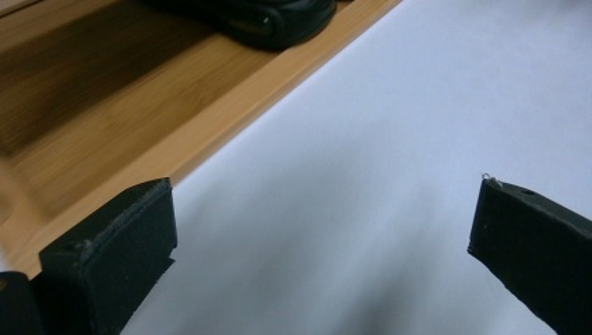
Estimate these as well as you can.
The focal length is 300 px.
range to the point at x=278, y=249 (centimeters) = 13.5
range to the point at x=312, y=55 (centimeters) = 19.1
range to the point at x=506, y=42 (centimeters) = 20.8
